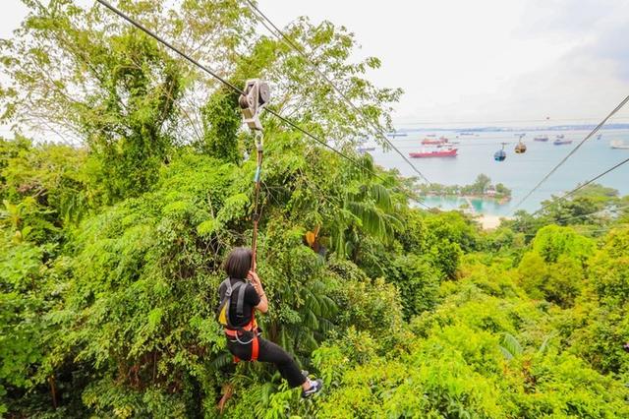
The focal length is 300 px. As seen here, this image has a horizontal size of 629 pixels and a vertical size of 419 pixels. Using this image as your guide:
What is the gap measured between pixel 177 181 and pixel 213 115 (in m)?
1.25

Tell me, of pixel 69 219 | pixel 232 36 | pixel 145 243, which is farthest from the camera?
pixel 69 219

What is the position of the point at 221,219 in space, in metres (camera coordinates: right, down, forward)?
(-1.24, 0.14, 4.08)

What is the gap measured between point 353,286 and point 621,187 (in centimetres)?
9738

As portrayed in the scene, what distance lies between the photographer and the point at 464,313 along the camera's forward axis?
5.95m

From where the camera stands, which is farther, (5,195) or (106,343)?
(5,195)

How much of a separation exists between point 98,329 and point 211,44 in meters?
5.09

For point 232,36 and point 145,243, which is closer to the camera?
point 145,243

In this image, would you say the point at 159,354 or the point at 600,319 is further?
the point at 600,319

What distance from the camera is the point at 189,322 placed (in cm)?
403

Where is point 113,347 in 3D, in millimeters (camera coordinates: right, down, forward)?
(-2810, 1931, 4258)

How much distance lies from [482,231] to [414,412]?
138ft

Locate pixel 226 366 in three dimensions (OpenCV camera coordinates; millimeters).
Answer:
(-1425, 2540, 4934)

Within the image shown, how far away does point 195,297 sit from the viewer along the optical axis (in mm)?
4051

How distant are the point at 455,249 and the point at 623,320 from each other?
299 inches

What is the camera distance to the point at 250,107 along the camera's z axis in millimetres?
2510

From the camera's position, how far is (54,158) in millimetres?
6289

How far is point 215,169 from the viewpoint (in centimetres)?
482

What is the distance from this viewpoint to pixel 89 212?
5848 mm

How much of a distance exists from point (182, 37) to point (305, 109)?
2590 millimetres

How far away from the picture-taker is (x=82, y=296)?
460cm

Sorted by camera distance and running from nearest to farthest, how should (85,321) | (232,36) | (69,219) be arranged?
(85,321), (232,36), (69,219)

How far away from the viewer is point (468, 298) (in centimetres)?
864
